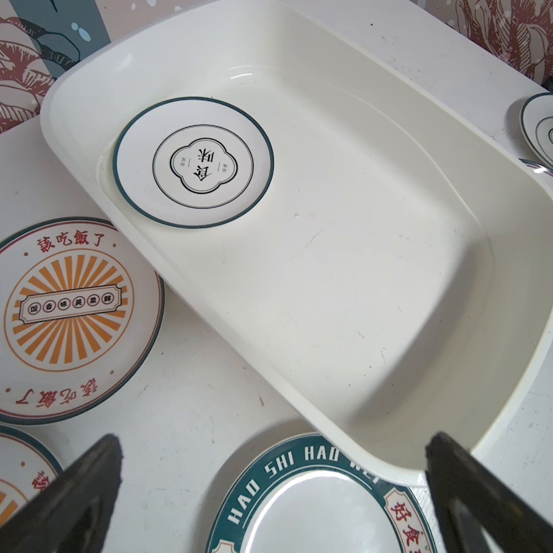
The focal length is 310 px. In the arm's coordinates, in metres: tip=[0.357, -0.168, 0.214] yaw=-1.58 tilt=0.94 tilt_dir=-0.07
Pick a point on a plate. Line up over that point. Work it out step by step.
Plate: at (58, 306)
Going straight down, the gripper lands at: (249, 442)
Error right in the picture ≈ -0.183 m
Error up in the picture ≈ 0.108 m
Picture right, in the arm's axes = (cos(yaw), sin(yaw)) = (cos(-1.58), sin(-1.58)) = (-0.009, -1.000)
Picture up, in the arm's axes = (-sin(yaw), cos(yaw)) = (1.000, -0.009)
Move = error right * picture right + error up * picture up = -0.183 * (-0.009, -1.000) + 0.108 * (1.000, -0.009) = (0.110, 0.182) m
New position = tip + move = (0.357, -0.168) + (0.110, 0.182) = (0.467, 0.014) m
Distance to move = sqrt(0.110^2 + 0.182^2) = 0.213 m
Lined up already (within 0.02 m)? 0.213 >= 0.02, so no
